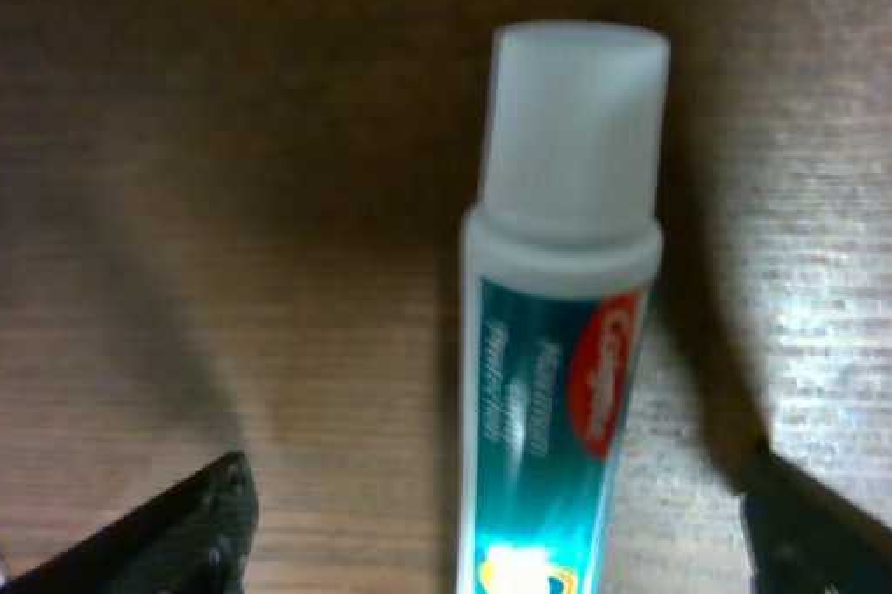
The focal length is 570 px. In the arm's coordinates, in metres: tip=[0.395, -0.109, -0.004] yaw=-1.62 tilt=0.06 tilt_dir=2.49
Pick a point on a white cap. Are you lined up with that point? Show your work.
White cap: pixel (580, 70)
Where the gripper would land: (482, 485)
Offset right in the picture ≈ 0.010 m
Offset up in the picture ≈ 0.068 m
Picture right, in the arm's axes = (cos(yaw), sin(yaw)) = (cos(-1.62), sin(-1.62)) = (-0.049, -0.999)
Picture up, in the arm's axes = (-sin(yaw), cos(yaw)) = (0.999, -0.049)
Move = offset right × picture right + offset up × picture up = 0.010 × (-0.049, -0.999) + 0.068 × (0.999, -0.049) = (0.067, -0.013) m
Target = tip + move = (0.395, -0.109) + (0.067, -0.013) = (0.462, -0.122) m
Distance to move = √(0.067² + (-0.013)²) = 0.068 m
Lined up (within 0.02 m)? 0.068 ≥ 0.02, so no
